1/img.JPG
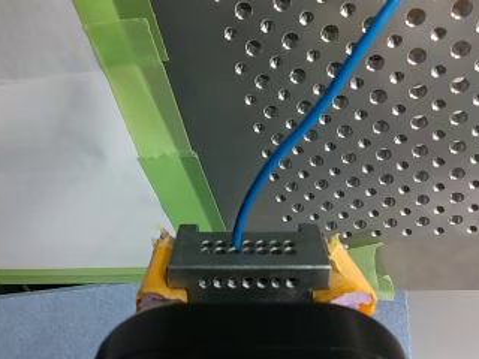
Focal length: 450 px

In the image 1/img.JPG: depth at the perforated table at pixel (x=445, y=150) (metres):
0.265
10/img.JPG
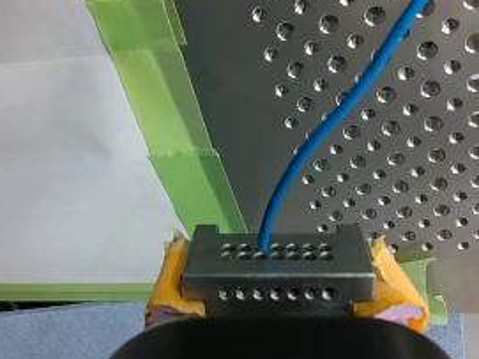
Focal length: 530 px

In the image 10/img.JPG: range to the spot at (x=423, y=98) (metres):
0.253
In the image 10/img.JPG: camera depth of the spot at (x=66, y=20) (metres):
0.274
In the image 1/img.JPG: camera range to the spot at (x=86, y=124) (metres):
0.308
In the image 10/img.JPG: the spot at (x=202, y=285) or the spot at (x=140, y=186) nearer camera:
spot at (x=202, y=285)
